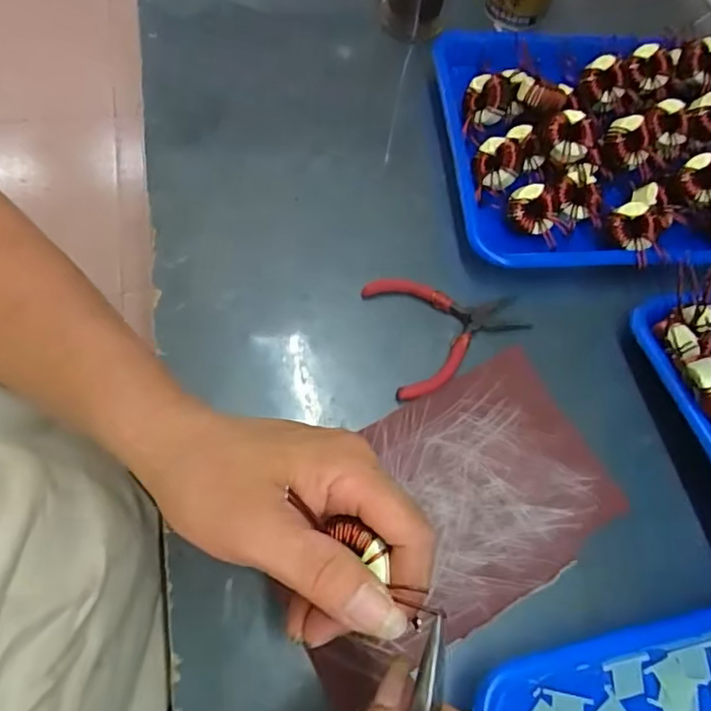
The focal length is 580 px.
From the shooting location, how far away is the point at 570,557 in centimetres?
37.2

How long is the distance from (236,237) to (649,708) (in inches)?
16.08

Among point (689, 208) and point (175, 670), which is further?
point (689, 208)

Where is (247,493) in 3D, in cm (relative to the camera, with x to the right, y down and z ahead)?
(-4.3, 5.5, 23.0)

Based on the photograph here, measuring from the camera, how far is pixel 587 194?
1.540ft

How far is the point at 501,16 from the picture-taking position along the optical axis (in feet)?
1.911

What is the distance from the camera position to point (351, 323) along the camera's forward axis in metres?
0.438

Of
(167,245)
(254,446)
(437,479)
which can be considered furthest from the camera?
(167,245)

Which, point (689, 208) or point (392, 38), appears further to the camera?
point (392, 38)

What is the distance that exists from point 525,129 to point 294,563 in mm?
413

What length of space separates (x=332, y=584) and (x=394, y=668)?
5.5 cm

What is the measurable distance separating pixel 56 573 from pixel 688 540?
0.399 metres

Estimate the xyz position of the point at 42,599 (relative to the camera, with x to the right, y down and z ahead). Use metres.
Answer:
(-0.158, 0.123, 0.293)

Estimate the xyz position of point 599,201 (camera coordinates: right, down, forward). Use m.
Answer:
(0.196, -0.123, 0.466)

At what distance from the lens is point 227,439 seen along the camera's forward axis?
24.6 cm

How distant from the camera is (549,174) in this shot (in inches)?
18.76

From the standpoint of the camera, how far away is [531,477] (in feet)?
1.292

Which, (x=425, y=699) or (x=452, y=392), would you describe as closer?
(x=425, y=699)

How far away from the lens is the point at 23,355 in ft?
0.961

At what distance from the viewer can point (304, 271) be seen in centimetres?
44.3

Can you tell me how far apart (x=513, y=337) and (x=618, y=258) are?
104 millimetres

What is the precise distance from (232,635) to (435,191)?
0.360 meters

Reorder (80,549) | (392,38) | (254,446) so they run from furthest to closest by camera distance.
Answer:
(392,38) → (80,549) → (254,446)
